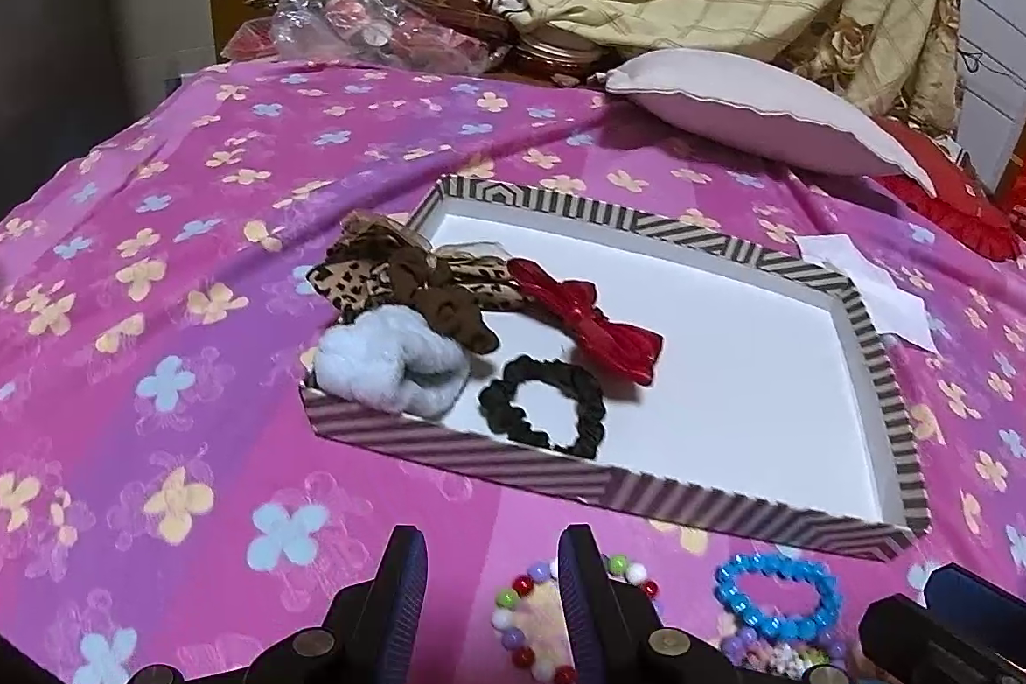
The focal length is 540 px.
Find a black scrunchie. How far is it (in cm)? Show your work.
Pixel: (574, 381)
Edge pixels: (483, 389), (603, 417)
Apparent size = √((603 − 483)² + (417 − 389)²) = 123 px
Actual size ≈ 6.3 cm
Distance = focal length × actual size ÷ apparent size = 540 × 6.3 ÷ 123 = 27.7 cm
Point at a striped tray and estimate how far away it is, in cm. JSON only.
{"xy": [467, 452], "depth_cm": 24.0}
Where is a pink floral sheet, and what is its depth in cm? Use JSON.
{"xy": [151, 500], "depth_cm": 22.9}
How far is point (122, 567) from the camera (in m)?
0.204
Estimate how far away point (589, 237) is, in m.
0.390
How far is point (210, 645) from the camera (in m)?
0.190
